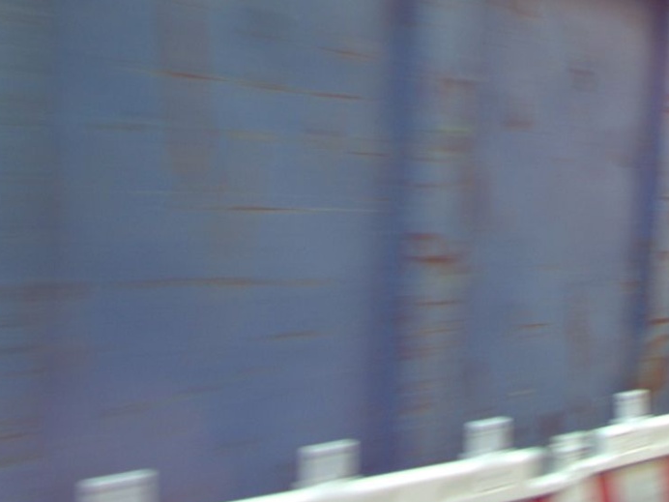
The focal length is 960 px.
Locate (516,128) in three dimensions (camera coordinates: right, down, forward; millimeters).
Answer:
(436, -280, 2245)

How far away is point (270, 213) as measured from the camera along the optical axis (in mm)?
1735

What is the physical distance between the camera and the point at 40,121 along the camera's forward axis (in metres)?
1.37

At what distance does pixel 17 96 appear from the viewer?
4.52 feet

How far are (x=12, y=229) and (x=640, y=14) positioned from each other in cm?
184

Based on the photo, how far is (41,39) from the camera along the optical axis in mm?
1568

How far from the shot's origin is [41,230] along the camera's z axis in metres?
1.38

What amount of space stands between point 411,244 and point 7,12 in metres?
0.90

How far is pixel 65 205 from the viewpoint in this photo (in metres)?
1.48

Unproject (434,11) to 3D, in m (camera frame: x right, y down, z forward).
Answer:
(0.20, -0.44, 1.83)

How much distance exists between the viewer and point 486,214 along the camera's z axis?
2.24 metres

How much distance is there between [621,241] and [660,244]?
144 mm

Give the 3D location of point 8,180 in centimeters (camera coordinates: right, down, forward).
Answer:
(-49, -10, 151)

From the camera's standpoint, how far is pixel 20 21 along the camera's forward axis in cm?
136

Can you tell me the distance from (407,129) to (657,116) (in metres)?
1.14

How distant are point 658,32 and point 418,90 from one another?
1.11 metres

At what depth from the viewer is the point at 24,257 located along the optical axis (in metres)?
1.37
